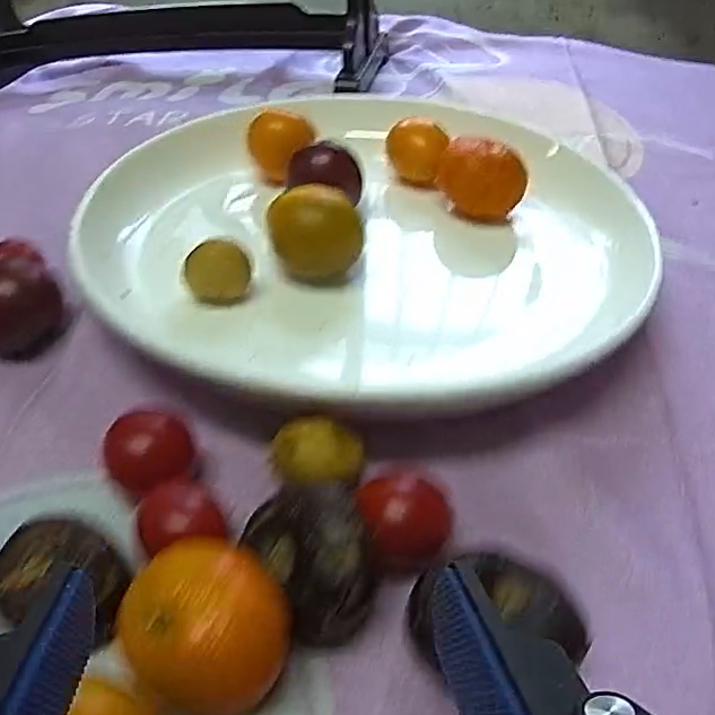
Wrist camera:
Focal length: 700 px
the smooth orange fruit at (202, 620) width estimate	4.1 centimeters
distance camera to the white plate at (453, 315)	26.9 centimeters
